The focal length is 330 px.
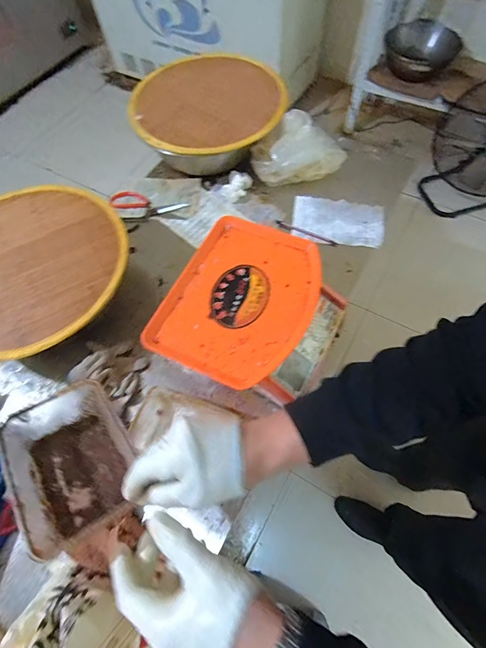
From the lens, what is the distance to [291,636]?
0.851 feet

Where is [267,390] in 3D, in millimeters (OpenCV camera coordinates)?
(41, 112, 555)

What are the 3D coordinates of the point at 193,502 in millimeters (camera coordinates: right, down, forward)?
(-46, 168, 311)

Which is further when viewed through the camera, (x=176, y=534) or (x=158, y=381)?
(x=158, y=381)

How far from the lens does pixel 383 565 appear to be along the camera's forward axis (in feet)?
3.755

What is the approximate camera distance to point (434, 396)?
31.5 cm

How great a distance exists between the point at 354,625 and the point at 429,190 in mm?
1962

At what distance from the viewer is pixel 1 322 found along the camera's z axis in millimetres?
554

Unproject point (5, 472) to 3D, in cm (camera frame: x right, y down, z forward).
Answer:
(-23.7, 14.8, 33.0)

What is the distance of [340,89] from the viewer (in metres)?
2.157

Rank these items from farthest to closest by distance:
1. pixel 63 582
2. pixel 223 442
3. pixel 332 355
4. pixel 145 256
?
pixel 332 355 > pixel 145 256 > pixel 63 582 > pixel 223 442

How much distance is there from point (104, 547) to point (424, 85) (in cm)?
230.3

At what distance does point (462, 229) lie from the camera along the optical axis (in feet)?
5.682

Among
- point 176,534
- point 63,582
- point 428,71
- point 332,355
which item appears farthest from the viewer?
point 428,71

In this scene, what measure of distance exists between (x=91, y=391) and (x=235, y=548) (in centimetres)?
105.3

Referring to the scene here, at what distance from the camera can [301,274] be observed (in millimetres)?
573

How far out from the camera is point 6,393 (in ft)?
2.047

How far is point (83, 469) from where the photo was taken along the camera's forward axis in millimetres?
391

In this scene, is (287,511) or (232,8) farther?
(232,8)

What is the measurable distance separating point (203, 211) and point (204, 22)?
1.724 metres

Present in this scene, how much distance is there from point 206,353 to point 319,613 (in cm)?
111.8

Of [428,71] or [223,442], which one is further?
[428,71]

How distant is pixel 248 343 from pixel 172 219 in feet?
1.436
